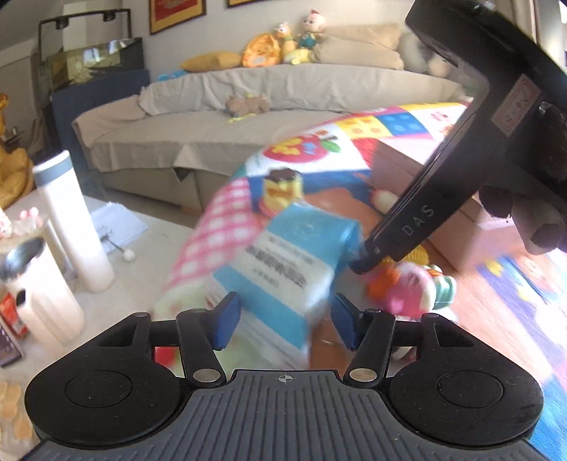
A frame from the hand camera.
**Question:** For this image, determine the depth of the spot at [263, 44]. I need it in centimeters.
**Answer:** 141 centimeters

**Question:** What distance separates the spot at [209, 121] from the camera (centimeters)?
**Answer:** 126 centimeters

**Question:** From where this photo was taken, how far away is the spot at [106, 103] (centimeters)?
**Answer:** 160 centimeters

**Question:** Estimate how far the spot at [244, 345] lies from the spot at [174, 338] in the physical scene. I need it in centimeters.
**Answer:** 9 centimeters

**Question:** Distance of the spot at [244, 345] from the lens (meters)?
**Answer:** 0.16 meters

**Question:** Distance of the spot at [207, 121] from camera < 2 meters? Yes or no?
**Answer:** Yes

